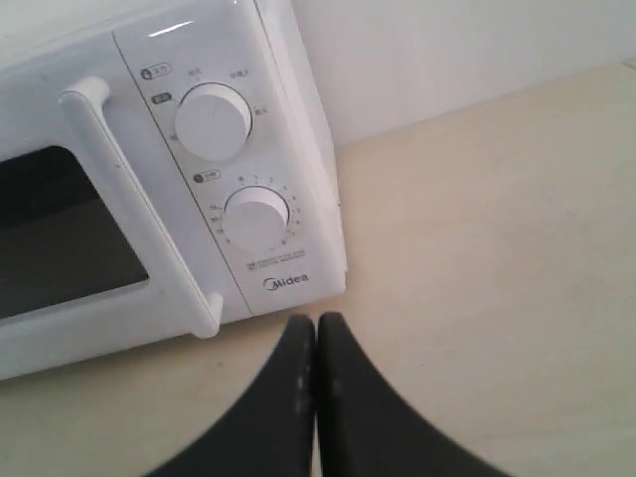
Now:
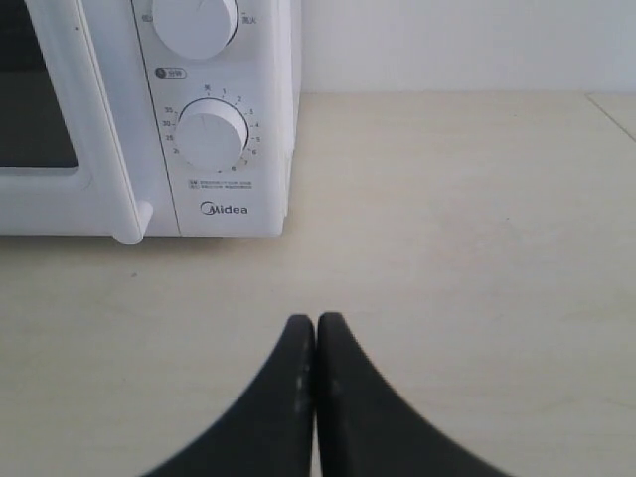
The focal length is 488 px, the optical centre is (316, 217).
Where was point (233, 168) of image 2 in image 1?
[283, 242]
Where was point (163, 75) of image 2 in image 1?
[201, 179]
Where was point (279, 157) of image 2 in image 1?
[322, 220]
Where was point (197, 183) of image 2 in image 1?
[254, 264]
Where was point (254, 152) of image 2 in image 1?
[298, 222]
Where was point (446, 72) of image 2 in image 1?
[468, 85]
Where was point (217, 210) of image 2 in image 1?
[279, 284]
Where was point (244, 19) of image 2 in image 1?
[257, 112]
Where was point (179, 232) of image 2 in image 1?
[251, 313]
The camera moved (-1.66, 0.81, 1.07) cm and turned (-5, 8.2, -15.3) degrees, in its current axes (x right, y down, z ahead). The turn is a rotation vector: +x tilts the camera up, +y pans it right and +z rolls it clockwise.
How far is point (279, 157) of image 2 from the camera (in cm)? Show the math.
In image 1: (322, 220)
Lens distortion: small
With the camera's turn undone = (322, 220) rotated by (5, -8.2, 15.3) degrees = (257, 170)
Disparity in x = 257 - 279 = -22 px
Pixels from centre = 257 - 316 = -59 px
Depth = (focal length × move right - pixels from centre × move ahead) / disparity = (488 × (-1.66) - (-59) × 1.07) / (-22) = (-810.08 - (-63.13)) / (-22) = -746.95 / (-22) = 34.0 cm
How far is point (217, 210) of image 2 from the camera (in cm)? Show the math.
In image 1: (279, 284)
Lens distortion: small
With the camera's turn undone = (279, 284) rotated by (5, -8.2, 15.3) degrees = (198, 221)
Disparity in x = 198 - 217 = -19 px
Pixels from centre = 198 - 316 = -118 px
Depth = (focal length × move right - pixels from centre × move ahead) / disparity = (488 × (-1.66) - (-118) × 1.07) / (-19) = (-810.08 - (-126.26)) / (-19) = -683.82 / (-19) = 36.0 cm
